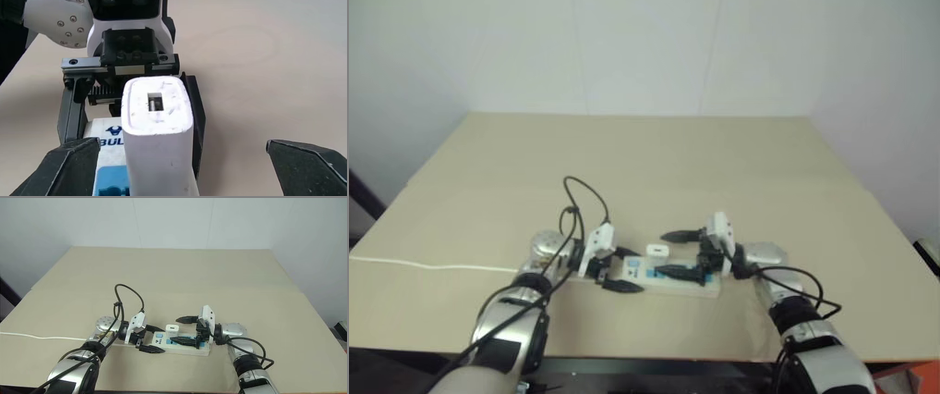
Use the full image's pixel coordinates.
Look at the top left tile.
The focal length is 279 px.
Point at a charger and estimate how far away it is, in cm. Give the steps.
Location: (157, 151)
Edges: (125, 154), (192, 151)
Size in pixels = sqrt((192 - 125)**2 + (154 - 151)**2) = 67 px
Real size ~ 2.3 cm
Distance from the camera = focal length * real size / size in pixels = 279 * 2.3 / 67 = 9.6 cm
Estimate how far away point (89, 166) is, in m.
0.097
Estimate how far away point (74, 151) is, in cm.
8.1
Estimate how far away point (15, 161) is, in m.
0.200
